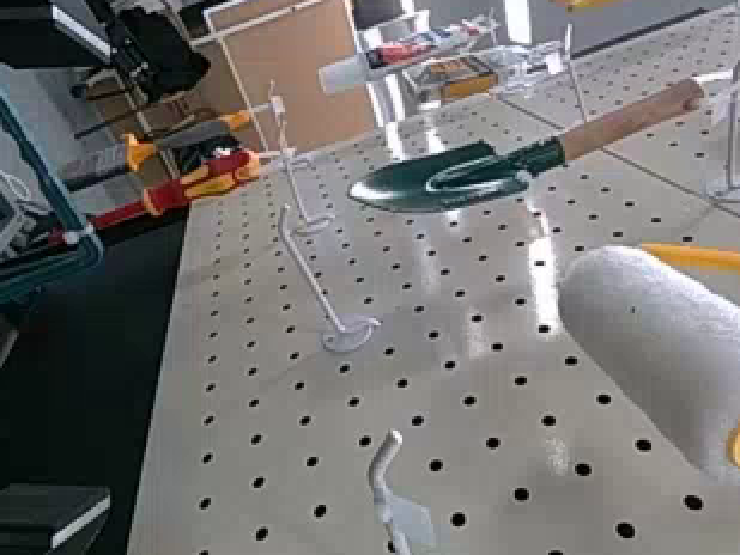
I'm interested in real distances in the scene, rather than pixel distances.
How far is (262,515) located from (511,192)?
0.676 ft

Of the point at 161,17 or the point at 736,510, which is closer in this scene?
the point at 736,510

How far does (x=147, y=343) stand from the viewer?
1.778 ft

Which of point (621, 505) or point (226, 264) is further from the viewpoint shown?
point (226, 264)

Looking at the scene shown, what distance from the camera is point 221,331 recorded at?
387mm

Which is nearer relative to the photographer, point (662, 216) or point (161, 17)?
point (662, 216)

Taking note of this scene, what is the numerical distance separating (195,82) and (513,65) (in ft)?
9.914

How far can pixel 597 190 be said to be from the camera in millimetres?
401

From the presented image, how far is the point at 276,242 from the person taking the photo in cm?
48.5

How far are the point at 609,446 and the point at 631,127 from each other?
0.179 meters

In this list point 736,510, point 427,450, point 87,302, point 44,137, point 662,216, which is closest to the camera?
point 736,510

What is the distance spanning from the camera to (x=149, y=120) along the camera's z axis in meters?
3.378

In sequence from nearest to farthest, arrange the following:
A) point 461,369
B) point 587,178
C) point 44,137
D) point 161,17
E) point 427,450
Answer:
point 427,450
point 461,369
point 587,178
point 44,137
point 161,17

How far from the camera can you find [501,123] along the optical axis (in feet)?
1.872

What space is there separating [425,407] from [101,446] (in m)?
0.313

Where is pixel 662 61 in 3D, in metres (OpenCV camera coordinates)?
(0.332, -0.247, 0.583)

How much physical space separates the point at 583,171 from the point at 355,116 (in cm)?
329.9

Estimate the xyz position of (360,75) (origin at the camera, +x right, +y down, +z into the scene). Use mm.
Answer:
(-11, -227, 579)

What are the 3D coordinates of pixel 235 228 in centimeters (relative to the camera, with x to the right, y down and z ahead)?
(-13.8, -5.1, 53.7)

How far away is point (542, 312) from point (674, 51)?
48.2cm

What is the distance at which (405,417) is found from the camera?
0.273 meters

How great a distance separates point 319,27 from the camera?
128.38 inches

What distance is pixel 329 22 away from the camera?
3257mm
